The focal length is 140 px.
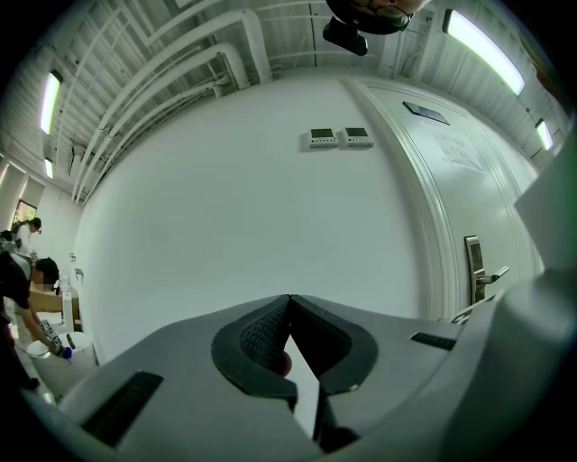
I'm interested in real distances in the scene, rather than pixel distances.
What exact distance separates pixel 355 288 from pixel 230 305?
0.907 feet

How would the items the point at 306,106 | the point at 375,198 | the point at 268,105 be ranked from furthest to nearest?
the point at 268,105 > the point at 306,106 > the point at 375,198

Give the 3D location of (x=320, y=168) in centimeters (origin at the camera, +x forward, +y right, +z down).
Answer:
(34.8, 8.6, -16.8)

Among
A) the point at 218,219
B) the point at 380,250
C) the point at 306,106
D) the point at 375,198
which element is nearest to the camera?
the point at 380,250

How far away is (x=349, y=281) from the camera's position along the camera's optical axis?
0.837 feet

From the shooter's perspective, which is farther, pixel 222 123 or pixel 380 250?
pixel 222 123

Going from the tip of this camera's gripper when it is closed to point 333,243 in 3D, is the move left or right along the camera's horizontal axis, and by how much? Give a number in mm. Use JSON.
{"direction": "right", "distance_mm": 87}

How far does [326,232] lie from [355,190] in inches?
5.25

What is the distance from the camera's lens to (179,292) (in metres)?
0.30

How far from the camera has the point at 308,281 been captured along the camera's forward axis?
0.880 ft

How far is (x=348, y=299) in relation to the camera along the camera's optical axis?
0.24 meters

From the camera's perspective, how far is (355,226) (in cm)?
28.6

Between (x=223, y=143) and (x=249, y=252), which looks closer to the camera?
(x=249, y=252)

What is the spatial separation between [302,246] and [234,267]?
16.4cm

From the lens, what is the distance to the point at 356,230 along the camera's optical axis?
28.4 centimetres

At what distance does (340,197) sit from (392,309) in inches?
11.02

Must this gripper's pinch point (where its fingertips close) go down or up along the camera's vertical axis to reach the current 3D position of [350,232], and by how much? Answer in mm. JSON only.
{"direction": "up", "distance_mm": 48}

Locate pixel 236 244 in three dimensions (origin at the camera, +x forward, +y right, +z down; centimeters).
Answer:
(31.7, -12.6, 3.7)

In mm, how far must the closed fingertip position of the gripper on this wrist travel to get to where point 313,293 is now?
173

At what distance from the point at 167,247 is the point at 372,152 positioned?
712 millimetres

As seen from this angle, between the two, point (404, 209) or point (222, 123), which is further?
point (222, 123)

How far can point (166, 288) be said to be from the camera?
31.4 cm

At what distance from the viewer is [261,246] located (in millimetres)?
306

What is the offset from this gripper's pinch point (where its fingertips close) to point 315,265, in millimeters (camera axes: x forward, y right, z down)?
(166, 47, 22)

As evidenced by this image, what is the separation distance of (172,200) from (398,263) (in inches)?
28.40

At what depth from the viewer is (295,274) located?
0.905 feet

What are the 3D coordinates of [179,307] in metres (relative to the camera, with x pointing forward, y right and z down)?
(0.290, -0.304, 0.217)
